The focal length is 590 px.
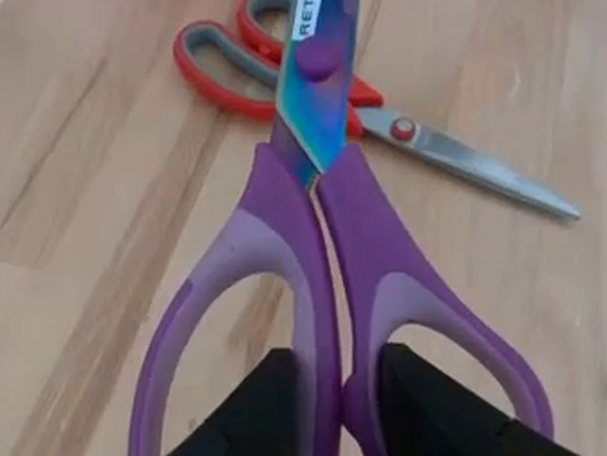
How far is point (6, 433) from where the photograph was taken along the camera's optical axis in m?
0.196

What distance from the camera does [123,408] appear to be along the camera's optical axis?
0.202m

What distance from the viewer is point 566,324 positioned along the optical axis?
0.224 m

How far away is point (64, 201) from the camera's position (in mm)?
244

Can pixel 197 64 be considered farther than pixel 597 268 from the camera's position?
Yes

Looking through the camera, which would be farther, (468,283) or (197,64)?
(197,64)

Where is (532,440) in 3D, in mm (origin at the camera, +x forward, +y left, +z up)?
(69, -27, -25)

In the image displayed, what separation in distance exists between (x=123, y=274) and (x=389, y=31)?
0.176 metres

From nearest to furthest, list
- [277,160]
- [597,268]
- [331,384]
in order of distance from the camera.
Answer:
[331,384] < [277,160] < [597,268]

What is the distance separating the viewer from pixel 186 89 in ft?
0.906

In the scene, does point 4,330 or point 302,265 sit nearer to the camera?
point 302,265

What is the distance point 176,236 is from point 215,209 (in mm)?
20

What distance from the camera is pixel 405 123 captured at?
0.850 ft

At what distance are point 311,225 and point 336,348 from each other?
0.95 inches

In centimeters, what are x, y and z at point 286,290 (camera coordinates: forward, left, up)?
(22.7, 0.7, -2.5)

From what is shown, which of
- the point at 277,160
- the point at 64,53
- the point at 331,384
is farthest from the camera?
the point at 64,53

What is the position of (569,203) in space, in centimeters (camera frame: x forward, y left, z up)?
(24.8, -11.0, 1.0)

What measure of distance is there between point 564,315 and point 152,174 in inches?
6.94

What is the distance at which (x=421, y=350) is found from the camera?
0.217 m

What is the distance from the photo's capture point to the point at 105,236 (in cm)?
23.6

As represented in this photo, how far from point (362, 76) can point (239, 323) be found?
0.135m

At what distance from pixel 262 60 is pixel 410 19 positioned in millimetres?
83

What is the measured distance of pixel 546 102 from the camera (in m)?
0.278
